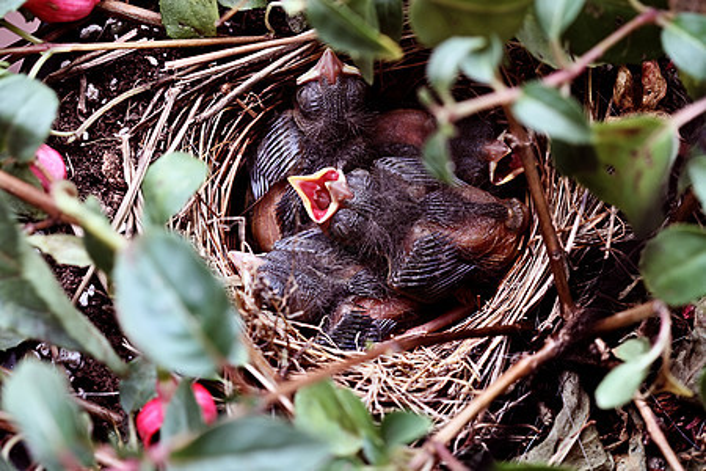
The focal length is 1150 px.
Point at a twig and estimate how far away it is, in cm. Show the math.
Position in the image: (386, 350)
Edges: (264, 397), (521, 328)
Size in pixels = √((521 − 264)² + (397 − 328)²) = 266 px
Physical size ≈ 6.1 cm
Distance = focal length × physical size ÷ size in pixels = 1150 × 6.1 ÷ 266 = 26.4 cm
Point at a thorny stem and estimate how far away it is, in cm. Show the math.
Position in the image: (548, 79)
Edges: (440, 121), (661, 13)
Size in pixels = √((661 − 440)² + (121 − 13)²) = 246 px
Physical size ≈ 4.5 cm
Distance = focal length × physical size ÷ size in pixels = 1150 × 4.5 ÷ 246 = 21.0 cm
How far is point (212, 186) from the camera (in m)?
0.358
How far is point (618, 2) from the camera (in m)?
0.250
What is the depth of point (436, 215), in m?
0.355
